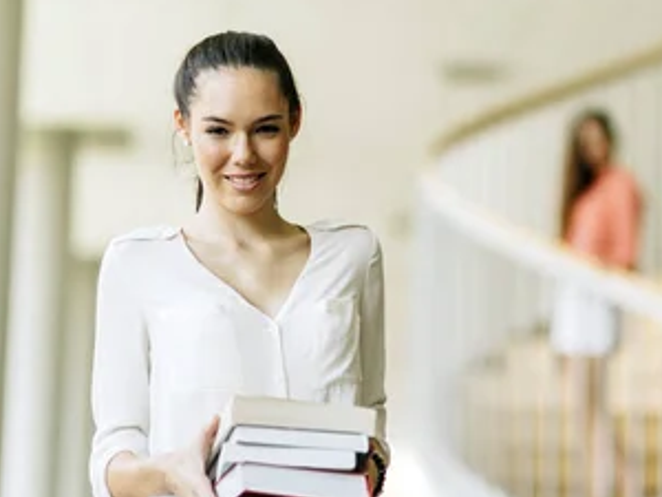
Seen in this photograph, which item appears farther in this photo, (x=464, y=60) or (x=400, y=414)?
(x=400, y=414)

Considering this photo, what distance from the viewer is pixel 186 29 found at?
1237 centimetres

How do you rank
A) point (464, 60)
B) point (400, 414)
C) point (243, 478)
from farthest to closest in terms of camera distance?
point (400, 414)
point (464, 60)
point (243, 478)

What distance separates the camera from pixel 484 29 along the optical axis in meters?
12.3

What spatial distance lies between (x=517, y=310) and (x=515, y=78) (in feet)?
11.7

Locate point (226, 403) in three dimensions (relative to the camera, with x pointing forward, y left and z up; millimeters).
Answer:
(2386, 113, -167)

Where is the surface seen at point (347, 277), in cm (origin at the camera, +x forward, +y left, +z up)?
(247, -2, -3)

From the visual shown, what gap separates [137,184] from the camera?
1736 centimetres

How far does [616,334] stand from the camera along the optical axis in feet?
27.0

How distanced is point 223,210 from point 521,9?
9578 millimetres

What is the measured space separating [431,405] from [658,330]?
3.22 meters

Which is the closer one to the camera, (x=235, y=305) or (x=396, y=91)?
(x=235, y=305)

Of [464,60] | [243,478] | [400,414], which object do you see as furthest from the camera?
[400,414]

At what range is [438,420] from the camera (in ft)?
28.4

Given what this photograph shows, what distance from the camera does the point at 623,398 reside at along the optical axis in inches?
462

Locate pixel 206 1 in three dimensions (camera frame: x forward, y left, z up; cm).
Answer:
(1175, 67, 132)

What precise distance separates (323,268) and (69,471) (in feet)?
50.1

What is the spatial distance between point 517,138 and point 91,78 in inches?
108

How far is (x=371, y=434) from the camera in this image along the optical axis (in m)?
2.37

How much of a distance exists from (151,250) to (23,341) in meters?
11.6

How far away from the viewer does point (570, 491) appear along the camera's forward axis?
8.65m

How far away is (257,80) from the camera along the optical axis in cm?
245
